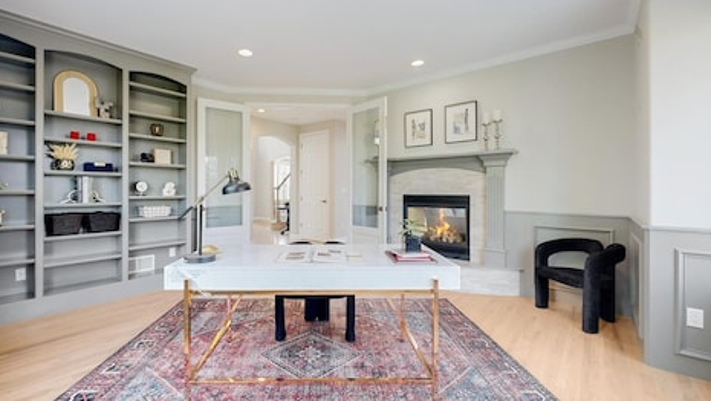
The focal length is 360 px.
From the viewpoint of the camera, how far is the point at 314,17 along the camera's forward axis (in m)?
2.95

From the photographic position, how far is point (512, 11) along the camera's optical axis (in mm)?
3015

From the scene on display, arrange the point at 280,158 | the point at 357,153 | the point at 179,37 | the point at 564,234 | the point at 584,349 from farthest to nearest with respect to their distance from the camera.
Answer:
the point at 280,158, the point at 357,153, the point at 564,234, the point at 179,37, the point at 584,349

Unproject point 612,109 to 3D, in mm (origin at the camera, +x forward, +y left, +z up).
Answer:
(3575, -2371, 857)

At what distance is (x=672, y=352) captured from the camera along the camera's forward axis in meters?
2.48

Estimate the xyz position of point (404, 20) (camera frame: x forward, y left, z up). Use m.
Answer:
(3.08, -0.40, 1.53)

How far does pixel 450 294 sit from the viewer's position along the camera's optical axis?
4.08 m

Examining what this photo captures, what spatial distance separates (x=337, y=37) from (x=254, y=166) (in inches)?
308

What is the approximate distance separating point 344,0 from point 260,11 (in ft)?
2.28

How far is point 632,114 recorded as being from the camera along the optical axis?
3.48 meters

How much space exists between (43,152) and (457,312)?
406cm

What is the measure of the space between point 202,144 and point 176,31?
1.49 m

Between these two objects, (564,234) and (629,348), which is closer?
(629,348)

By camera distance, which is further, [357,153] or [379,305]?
[357,153]

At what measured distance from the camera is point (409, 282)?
1.95m

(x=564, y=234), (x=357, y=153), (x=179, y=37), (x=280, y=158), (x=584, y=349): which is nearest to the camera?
(x=584, y=349)

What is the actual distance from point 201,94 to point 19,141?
208cm

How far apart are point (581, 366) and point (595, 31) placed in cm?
291

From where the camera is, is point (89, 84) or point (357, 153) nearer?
point (89, 84)

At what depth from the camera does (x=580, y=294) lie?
3784 mm

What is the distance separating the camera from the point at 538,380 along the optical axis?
229cm

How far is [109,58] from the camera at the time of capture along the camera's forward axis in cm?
340

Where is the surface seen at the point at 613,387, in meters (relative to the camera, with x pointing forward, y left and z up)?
(2.26, -1.47, -1.07)
